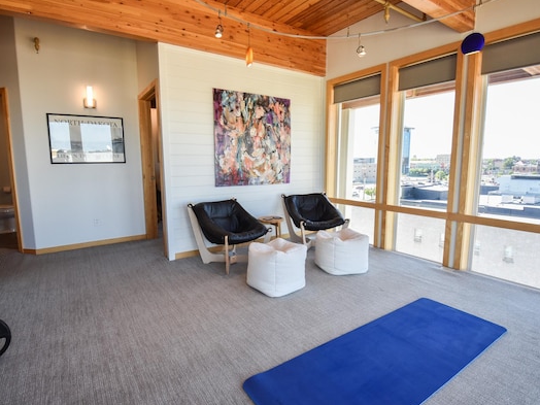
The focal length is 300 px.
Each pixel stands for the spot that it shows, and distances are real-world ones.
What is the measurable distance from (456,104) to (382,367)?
313cm

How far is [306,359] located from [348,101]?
4.15 m

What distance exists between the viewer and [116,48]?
4608 millimetres

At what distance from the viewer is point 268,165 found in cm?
484

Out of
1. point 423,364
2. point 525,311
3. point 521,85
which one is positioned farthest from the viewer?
point 521,85

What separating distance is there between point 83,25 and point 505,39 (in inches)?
176

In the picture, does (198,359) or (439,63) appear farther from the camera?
(439,63)

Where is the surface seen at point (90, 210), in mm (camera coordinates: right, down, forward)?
(-2813, 127, 4638)

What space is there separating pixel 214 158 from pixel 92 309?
7.92 ft

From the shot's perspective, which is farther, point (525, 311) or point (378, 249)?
point (378, 249)

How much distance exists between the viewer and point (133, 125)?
489cm

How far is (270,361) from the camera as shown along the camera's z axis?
81.4 inches

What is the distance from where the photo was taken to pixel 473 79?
3.45 meters

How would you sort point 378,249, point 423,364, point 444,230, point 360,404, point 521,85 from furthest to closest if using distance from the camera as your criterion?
point 378,249
point 444,230
point 521,85
point 423,364
point 360,404

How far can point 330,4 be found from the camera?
13.4 ft

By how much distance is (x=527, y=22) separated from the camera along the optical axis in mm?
3047

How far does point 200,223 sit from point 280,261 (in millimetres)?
1362

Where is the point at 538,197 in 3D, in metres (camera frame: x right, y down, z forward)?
(2.79, -0.06, 3.23)

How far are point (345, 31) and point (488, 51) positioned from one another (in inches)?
85.5

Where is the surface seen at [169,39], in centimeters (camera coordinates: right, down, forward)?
(-125, -201, 368)

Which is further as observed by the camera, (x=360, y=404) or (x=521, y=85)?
(x=521, y=85)

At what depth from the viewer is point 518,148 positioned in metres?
3.33

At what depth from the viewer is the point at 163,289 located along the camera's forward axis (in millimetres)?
3207
